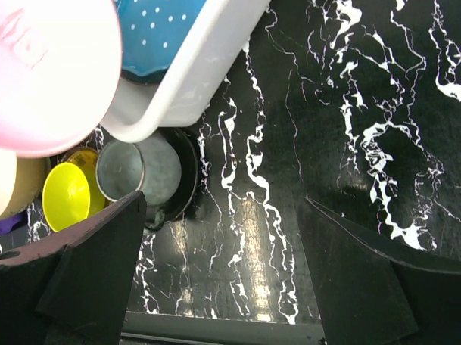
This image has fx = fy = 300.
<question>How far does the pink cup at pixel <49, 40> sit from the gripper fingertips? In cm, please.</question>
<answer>approx. 23.3 centimetres</answer>
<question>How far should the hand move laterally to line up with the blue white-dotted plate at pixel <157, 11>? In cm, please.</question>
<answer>9.0 centimetres to the left</answer>
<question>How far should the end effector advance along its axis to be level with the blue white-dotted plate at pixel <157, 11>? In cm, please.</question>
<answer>approx. 36.1 centimetres</answer>
